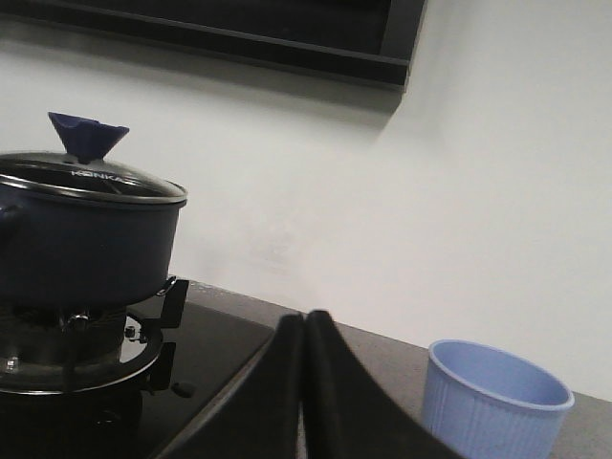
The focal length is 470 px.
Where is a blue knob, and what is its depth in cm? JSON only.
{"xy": [87, 136], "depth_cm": 37.5}
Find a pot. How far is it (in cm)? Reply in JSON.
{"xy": [81, 240], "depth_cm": 32.5}
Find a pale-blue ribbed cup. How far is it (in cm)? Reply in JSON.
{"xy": [492, 401], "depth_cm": 24.7}
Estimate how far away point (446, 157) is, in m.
0.578
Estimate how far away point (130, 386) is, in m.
0.363
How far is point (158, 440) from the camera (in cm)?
31.1
